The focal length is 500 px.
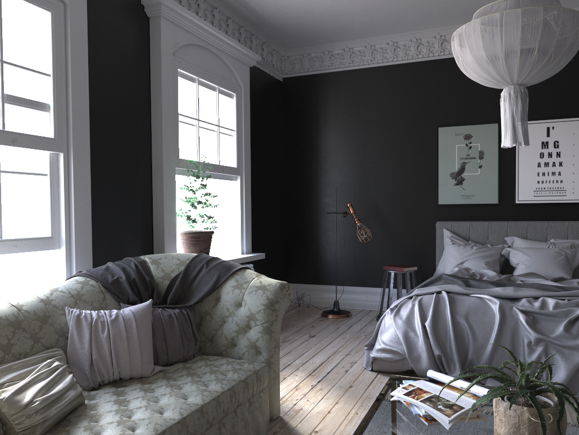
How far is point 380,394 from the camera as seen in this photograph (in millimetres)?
2417

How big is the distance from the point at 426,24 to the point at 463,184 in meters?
2.18

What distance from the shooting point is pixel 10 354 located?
8.69 ft

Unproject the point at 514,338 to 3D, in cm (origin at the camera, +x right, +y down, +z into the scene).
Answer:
(183, 91, 408)

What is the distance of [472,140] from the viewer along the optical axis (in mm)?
6708

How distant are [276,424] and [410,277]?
4.18 m

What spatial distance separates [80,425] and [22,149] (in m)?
2.07

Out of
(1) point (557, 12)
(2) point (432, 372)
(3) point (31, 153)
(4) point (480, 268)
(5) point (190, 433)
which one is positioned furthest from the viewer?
(4) point (480, 268)

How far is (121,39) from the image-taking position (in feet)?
14.7

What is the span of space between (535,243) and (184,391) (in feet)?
16.5

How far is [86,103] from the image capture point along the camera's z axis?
154 inches

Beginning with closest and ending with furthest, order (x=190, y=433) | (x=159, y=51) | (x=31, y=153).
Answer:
(x=190, y=433), (x=31, y=153), (x=159, y=51)

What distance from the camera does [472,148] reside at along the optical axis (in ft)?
22.0

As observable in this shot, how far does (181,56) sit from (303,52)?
287 cm

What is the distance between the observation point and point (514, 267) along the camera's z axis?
6112mm

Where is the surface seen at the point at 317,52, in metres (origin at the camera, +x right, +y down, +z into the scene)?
(0.42, -2.61, 7.48)

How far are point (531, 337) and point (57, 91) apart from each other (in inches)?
162

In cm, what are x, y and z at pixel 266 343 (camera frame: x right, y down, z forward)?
(-16, 80, 344)

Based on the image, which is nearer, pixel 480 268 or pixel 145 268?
pixel 145 268

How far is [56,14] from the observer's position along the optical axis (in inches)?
145

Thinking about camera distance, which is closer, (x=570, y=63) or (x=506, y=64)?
(x=506, y=64)

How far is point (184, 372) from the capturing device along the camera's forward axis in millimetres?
3112

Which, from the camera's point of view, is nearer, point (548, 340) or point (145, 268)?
point (145, 268)
